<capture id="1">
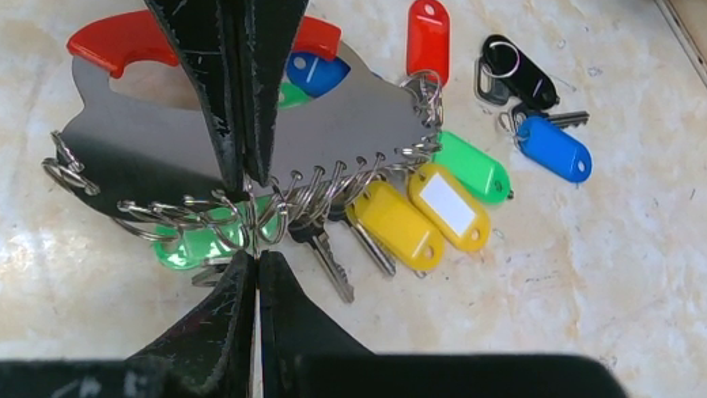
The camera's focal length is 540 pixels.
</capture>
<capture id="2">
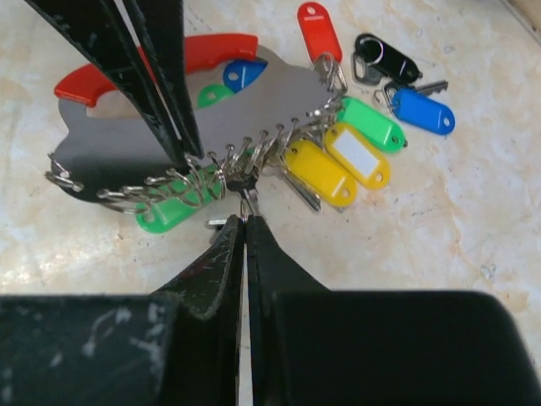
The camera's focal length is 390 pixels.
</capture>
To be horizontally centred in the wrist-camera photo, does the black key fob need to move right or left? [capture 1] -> Left.
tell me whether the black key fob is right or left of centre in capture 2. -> Right.
